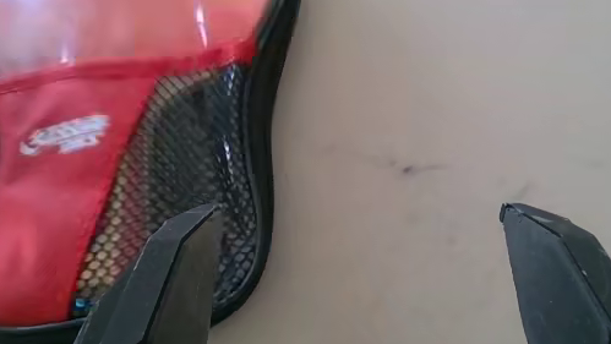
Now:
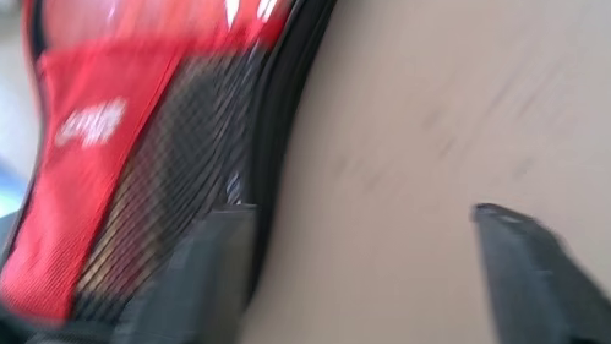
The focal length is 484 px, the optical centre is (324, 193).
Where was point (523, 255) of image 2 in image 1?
on the gripper
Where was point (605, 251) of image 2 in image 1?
out of view
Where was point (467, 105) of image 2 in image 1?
out of view
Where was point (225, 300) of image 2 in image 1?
on the gripper
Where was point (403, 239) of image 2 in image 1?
out of view
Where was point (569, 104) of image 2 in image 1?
out of view
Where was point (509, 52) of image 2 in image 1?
out of view
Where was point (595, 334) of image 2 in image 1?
on the gripper
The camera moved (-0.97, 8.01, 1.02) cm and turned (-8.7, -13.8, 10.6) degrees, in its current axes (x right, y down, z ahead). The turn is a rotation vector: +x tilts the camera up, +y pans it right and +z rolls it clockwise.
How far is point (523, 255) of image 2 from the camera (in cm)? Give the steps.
In image 1: it moves with the camera, so can't triangulate
Depth ≈ 10.6 cm
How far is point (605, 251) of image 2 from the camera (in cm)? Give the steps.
In image 1: out of view, so can't triangulate
Depth ≈ 14.3 cm
